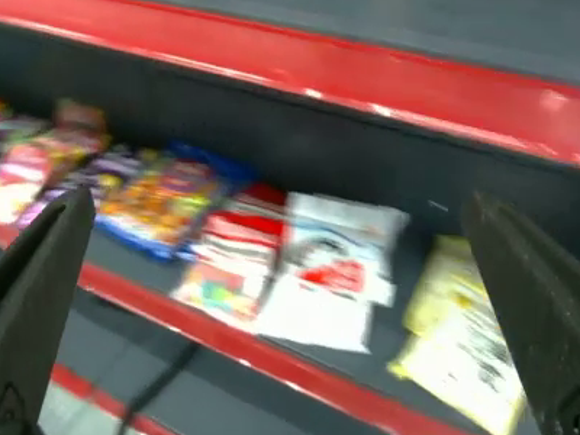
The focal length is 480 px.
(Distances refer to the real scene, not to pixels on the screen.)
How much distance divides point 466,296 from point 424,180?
0.582 ft

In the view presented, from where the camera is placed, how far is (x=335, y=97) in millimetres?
326

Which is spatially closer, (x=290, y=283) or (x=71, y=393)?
(x=290, y=283)

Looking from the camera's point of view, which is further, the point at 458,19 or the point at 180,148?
the point at 180,148

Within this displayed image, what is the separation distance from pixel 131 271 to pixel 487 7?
553 mm

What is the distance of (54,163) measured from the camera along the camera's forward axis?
2.669 feet

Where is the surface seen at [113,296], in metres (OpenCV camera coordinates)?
(-0.264, 0.120, 0.696)

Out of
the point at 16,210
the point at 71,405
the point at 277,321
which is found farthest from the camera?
the point at 71,405

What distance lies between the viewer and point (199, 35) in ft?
1.142

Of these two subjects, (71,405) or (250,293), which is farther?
(71,405)

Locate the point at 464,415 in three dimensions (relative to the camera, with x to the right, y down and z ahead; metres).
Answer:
(0.201, 0.230, 0.575)

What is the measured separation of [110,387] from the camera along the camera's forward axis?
3.210 ft

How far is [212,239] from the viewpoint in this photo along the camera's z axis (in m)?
0.705

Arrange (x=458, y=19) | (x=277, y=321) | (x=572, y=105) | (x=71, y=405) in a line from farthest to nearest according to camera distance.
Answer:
(x=71, y=405), (x=277, y=321), (x=458, y=19), (x=572, y=105)

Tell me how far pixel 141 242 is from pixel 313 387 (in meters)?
0.322

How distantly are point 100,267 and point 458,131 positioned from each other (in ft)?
1.852

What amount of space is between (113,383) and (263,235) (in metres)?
0.550

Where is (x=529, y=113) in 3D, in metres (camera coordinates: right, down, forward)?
(0.137, -0.059, 0.290)

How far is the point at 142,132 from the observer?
0.915m

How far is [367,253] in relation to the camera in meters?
0.684

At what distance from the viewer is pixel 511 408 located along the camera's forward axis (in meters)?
0.573

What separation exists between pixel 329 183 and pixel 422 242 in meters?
0.174

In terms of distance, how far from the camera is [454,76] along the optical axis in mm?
296
